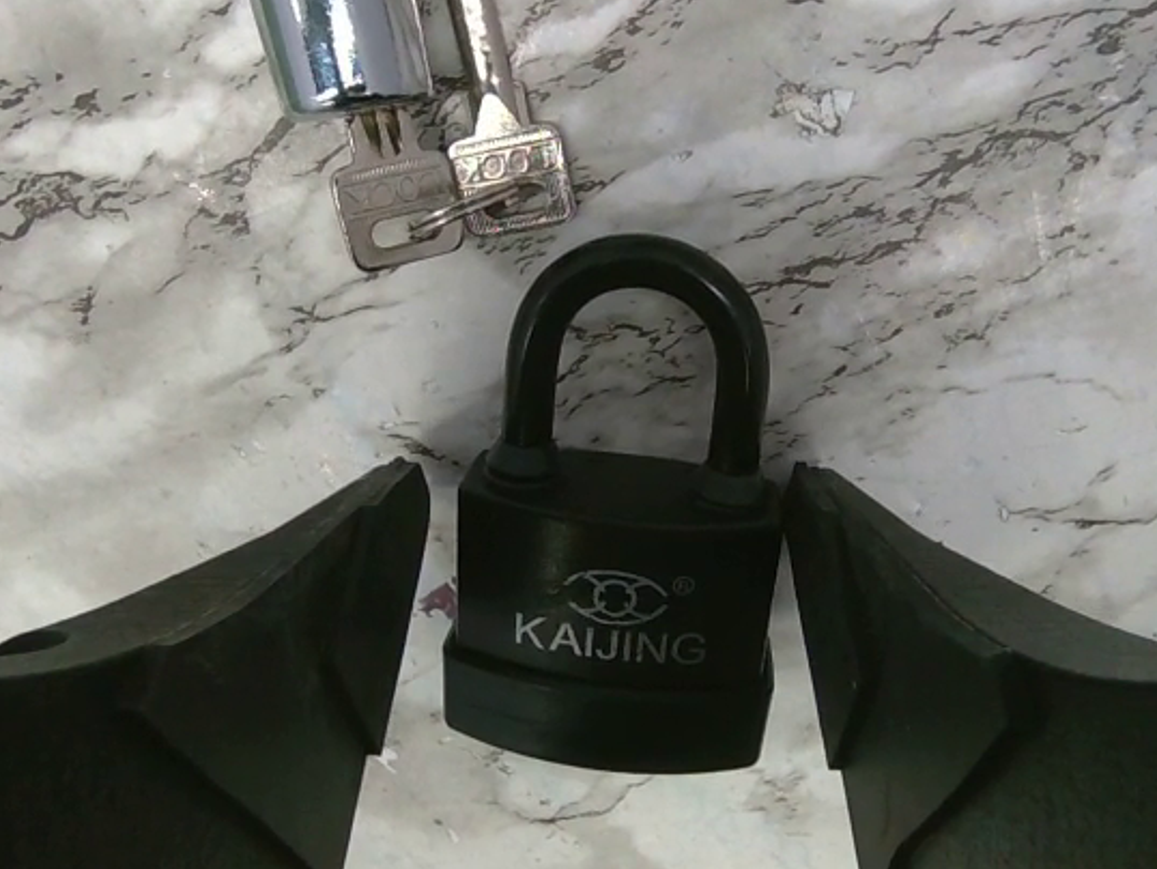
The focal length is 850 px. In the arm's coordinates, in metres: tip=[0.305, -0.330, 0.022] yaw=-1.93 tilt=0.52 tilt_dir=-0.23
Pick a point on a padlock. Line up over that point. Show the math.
Padlock: pixel (605, 648)
Going straight down, the gripper lands at: (605, 487)
Gap right in the picture: about 0.003 m
Gap up in the picture: about -0.013 m
Picture right, in the arm's axes = (cos(yaw), sin(yaw)) = (cos(-1.93), sin(-1.93)) = (-0.352, -0.936)
Picture up, in the arm's axes = (-sin(yaw), cos(yaw)) = (0.936, -0.352)
Move = gap right * picture right + gap up * picture up = 0.003 * (-0.352, -0.936) + (-0.013) * (0.936, -0.352) = (-0.013, 0.002) m
New position = tip + move = (0.305, -0.330) + (-0.013, 0.002) = (0.292, -0.328) m
Length of the move = sqrt((-0.013)^2 + 0.002^2) = 0.013 m
Lined up already (within 0.02 m)? 0.013 < 0.02, so yes
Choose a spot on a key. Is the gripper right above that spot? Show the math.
Key: pixel (510, 164)
Going straight down, the gripper lands at: (605, 487)
Gap right in the picture: about -0.014 m
Gap up in the picture: about 0.055 m
Picture right, in the arm's axes = (cos(yaw), sin(yaw)) = (cos(-1.93), sin(-1.93)) = (-0.352, -0.936)
Picture up, in the arm's axes = (-sin(yaw), cos(yaw)) = (0.936, -0.352)
Move = gap right * picture right + gap up * picture up = -0.014 * (-0.352, -0.936) + 0.055 * (0.936, -0.352) = (0.056, -0.006) m
New position = tip + move = (0.305, -0.330) + (0.056, -0.006) = (0.361, -0.336) m
Length of the move = sqrt(0.056^2 + (-0.006)^2) = 0.056 m
Lined up (within 0.02 m)? 0.056 >= 0.02, so no
